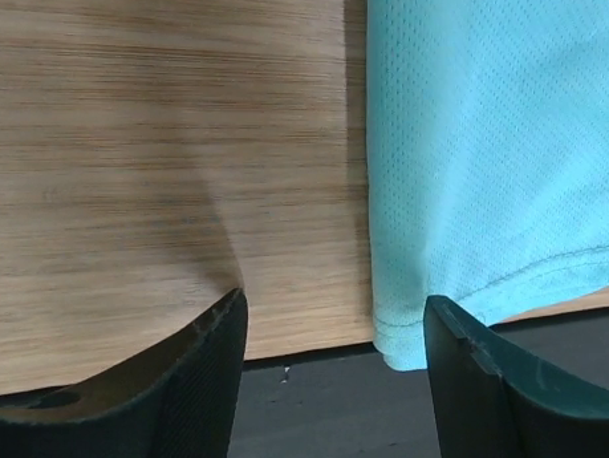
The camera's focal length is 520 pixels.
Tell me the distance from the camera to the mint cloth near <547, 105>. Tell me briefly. Looks like 13.0cm.
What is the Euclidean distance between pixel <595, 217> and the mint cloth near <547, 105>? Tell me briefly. Roughly 4.9cm.
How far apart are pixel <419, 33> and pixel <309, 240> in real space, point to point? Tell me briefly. Somewhere around 6.1cm.
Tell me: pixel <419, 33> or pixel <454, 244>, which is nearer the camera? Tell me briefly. Pixel <419, 33>, I think.
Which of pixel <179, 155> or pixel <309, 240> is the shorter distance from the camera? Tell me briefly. Pixel <179, 155> is in front.
